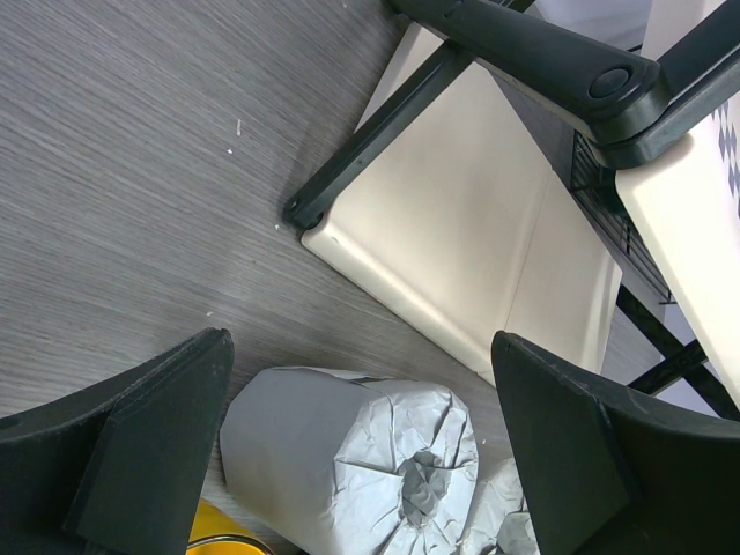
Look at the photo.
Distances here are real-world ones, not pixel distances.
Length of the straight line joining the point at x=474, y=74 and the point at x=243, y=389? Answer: 338 millimetres
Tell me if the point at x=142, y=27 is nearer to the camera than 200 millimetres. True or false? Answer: false
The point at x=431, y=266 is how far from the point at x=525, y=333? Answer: 161 millimetres
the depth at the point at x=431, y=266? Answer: 366 millimetres
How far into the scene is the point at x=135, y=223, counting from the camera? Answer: 244 millimetres
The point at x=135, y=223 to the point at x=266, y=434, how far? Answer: 133 millimetres
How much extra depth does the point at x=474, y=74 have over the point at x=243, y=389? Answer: 136 millimetres
